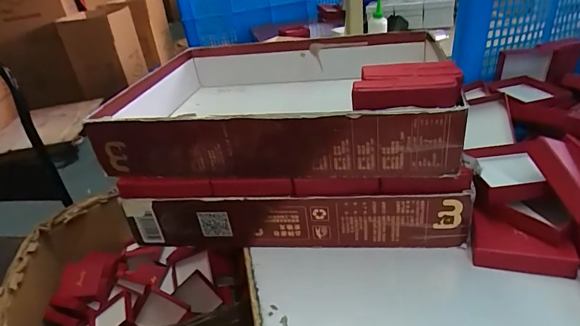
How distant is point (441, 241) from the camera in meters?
0.422

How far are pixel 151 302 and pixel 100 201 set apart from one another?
0.368 m

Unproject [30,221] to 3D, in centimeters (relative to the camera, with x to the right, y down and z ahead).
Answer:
(-99.3, 22.4, 150.5)

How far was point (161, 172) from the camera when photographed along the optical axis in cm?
44.3

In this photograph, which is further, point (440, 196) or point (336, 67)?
point (336, 67)

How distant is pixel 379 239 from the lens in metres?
0.434

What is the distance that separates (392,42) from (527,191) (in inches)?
11.65

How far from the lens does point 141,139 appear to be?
1.389ft

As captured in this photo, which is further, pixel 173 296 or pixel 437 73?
pixel 173 296

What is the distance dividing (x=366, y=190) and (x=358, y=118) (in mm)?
82

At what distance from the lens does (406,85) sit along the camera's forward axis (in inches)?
13.58

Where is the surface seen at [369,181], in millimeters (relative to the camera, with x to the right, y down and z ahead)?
(81, 19, 396)

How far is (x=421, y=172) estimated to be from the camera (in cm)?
37.8

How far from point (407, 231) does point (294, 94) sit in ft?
1.162

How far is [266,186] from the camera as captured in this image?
424 mm

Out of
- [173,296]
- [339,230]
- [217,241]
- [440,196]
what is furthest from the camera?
[173,296]

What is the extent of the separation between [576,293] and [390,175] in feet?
0.642

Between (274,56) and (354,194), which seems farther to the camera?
(274,56)

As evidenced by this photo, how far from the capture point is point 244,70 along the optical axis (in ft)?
2.206

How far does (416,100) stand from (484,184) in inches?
5.37

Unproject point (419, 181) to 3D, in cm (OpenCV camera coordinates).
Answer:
(12.9, 1.8, 38.4)

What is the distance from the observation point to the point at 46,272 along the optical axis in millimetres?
1006

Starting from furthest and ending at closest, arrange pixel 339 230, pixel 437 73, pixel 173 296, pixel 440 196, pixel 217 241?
1. pixel 173 296
2. pixel 217 241
3. pixel 339 230
4. pixel 440 196
5. pixel 437 73
